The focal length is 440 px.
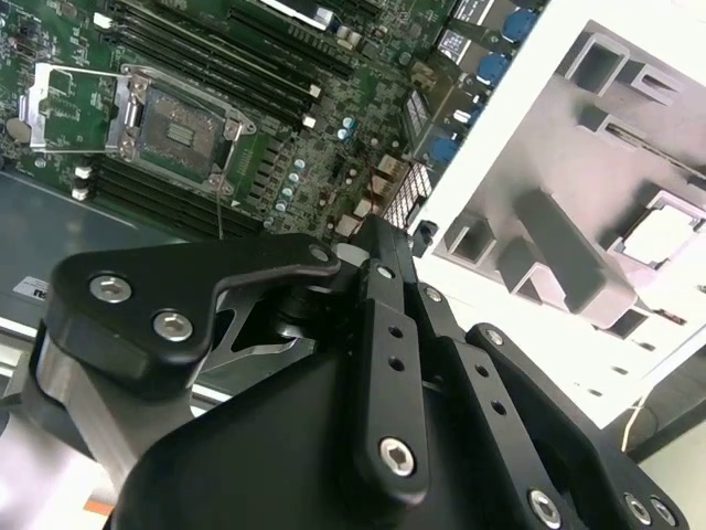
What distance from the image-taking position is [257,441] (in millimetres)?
63

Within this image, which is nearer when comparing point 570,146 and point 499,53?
point 499,53

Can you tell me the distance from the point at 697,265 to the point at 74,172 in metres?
0.559

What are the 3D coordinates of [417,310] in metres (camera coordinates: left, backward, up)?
(-0.018, -0.118, -0.013)

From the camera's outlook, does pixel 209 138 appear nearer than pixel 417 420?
No

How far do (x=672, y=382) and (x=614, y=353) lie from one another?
4.928 feet

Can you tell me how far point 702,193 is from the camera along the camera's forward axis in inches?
14.05

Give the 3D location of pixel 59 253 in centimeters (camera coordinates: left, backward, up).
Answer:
(21.2, -31.3, 0.7)

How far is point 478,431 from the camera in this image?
3.05 inches

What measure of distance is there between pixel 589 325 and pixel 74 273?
1.559ft

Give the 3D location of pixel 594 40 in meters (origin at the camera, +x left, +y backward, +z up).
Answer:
(-0.153, -0.272, 0.140)

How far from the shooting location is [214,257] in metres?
0.091

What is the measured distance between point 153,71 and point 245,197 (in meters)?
0.112

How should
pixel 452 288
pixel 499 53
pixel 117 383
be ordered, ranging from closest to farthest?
pixel 117 383
pixel 499 53
pixel 452 288

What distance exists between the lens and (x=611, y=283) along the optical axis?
0.807 ft

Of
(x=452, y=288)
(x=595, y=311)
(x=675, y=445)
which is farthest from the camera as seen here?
(x=675, y=445)

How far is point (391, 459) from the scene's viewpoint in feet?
0.206

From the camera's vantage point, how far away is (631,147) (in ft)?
1.105

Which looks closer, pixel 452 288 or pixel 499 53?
pixel 499 53

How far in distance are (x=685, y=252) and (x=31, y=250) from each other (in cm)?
53.8

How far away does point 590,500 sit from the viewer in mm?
81

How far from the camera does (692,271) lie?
1.332 feet

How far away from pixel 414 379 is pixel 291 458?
2.8 cm
